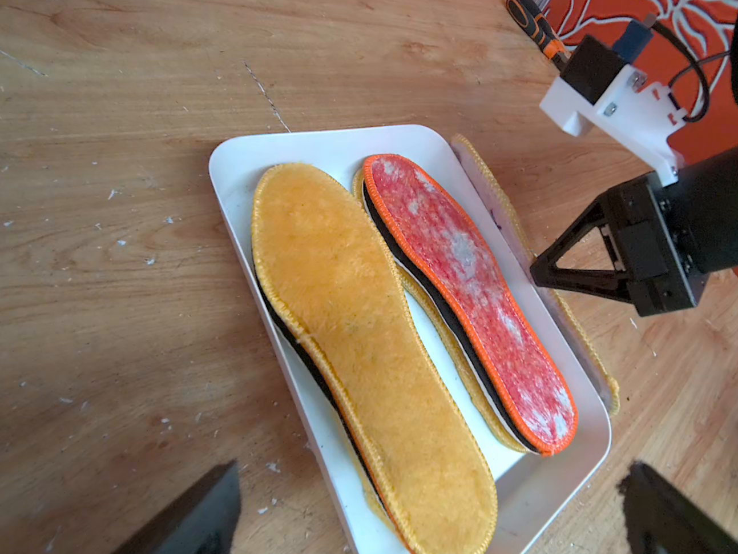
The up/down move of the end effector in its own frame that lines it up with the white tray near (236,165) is 3.1 centimetres up.
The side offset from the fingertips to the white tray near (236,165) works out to 11.8 centimetres to the left.
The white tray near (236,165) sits 23.9 centimetres from the camera.
